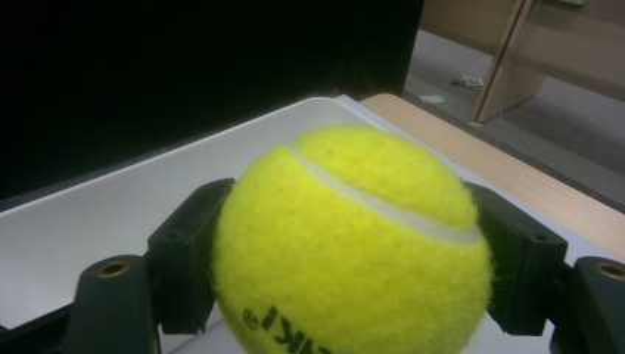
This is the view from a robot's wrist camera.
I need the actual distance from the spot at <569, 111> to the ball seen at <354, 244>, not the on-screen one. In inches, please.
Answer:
I get 85.9 inches.
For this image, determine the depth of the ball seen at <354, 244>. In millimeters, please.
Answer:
Estimated at 62 millimeters.
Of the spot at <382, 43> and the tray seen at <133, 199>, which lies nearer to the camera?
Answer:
Looks like the tray seen at <133, 199>.
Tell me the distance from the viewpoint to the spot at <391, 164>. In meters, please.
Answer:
I'd estimate 0.070 meters.
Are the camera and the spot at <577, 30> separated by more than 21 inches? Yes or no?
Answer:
Yes
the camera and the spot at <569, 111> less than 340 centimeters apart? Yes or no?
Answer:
Yes
